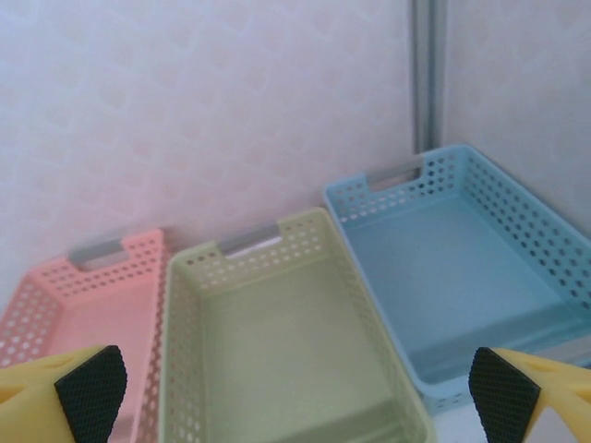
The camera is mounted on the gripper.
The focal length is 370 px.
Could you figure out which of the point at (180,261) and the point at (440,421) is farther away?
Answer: the point at (180,261)
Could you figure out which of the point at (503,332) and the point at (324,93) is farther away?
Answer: the point at (324,93)
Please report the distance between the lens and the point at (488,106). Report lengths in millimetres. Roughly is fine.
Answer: roughly 414 mm
